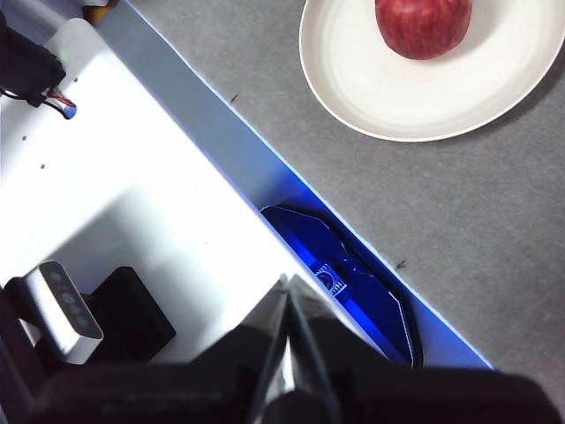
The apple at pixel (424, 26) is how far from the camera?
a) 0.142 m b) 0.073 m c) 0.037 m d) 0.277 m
d)
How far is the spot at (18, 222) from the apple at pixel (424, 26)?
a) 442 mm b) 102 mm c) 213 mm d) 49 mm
a)
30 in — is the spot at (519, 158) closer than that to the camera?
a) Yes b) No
a)
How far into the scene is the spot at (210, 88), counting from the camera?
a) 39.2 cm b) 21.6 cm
a)
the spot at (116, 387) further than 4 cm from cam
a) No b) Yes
b)
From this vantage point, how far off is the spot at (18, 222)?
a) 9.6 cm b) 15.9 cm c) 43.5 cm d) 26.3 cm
c)
